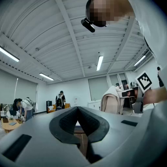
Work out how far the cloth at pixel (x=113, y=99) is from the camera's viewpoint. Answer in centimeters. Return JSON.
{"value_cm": 20}
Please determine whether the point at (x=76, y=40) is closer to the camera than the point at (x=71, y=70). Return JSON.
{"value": true}
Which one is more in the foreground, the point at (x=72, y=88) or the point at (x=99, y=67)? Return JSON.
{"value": "point at (x=99, y=67)"}
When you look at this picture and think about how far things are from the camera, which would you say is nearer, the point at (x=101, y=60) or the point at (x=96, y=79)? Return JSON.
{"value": "point at (x=101, y=60)"}
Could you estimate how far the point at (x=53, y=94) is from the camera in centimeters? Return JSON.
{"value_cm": 415}
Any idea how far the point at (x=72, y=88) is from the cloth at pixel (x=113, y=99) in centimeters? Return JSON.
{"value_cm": 408}
